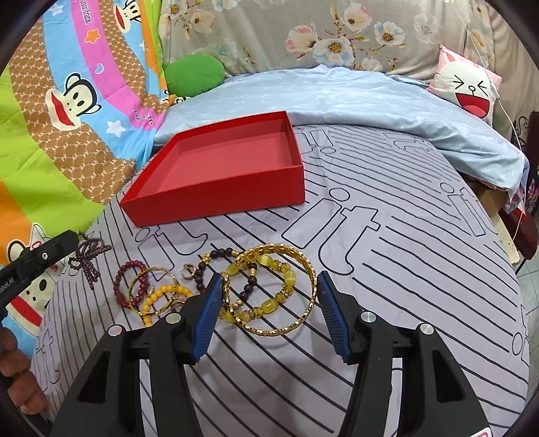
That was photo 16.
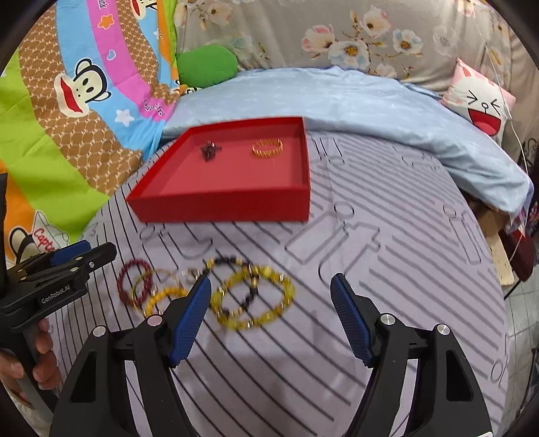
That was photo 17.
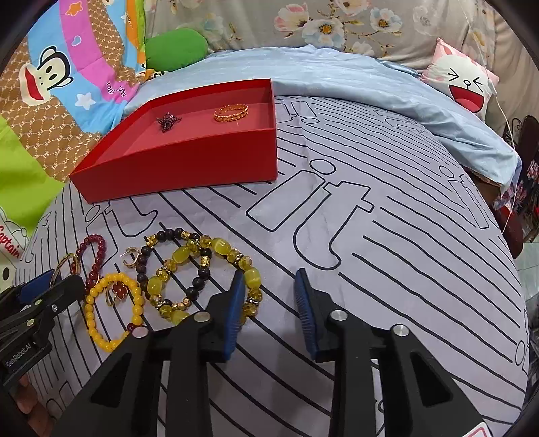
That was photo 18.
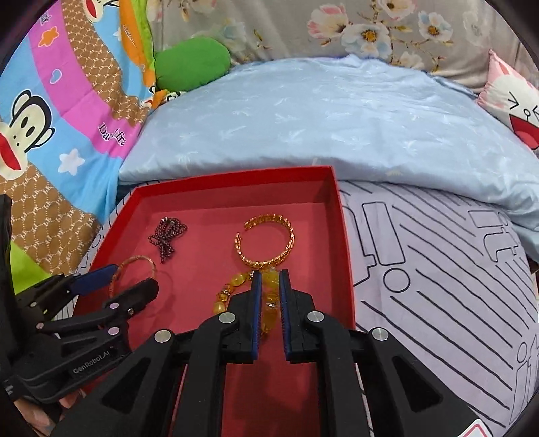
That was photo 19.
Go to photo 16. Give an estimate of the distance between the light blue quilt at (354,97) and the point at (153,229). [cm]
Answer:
approximately 56.8 cm
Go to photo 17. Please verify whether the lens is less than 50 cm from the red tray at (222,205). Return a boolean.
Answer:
true
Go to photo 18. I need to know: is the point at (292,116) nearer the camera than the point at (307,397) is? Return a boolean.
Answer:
false
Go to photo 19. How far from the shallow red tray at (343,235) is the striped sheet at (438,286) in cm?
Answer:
approximately 11.0 cm
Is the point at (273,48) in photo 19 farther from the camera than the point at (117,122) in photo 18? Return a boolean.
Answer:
true
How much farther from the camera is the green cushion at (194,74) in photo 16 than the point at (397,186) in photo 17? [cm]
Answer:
52.8 cm
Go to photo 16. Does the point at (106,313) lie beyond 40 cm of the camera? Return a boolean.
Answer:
false
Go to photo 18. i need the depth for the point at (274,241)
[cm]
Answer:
approximately 14.4 cm
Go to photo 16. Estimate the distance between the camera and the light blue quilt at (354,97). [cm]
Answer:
approximately 46.0 cm
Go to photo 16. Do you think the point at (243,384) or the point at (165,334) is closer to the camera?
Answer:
the point at (165,334)
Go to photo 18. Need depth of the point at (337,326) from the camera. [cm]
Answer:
approximately 7.0 cm
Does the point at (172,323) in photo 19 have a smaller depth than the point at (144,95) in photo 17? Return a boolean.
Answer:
true
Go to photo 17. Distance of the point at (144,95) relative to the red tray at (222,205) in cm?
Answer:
approximately 59.0 cm
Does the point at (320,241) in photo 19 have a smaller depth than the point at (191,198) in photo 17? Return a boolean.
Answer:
true
